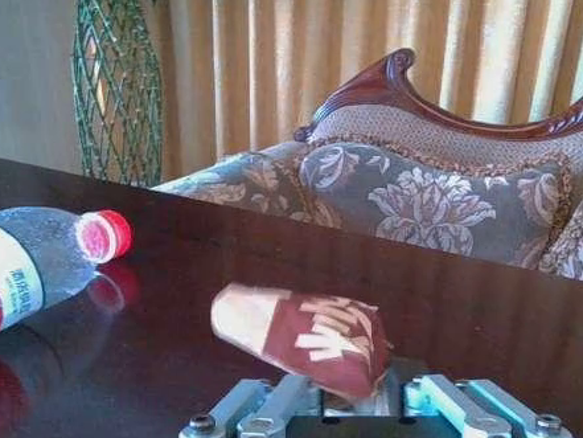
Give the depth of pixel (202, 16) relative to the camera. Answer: approximately 2.42 m
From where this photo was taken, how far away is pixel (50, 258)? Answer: approximately 0.28 m
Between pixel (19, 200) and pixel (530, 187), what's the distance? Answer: approximately 1.10 m
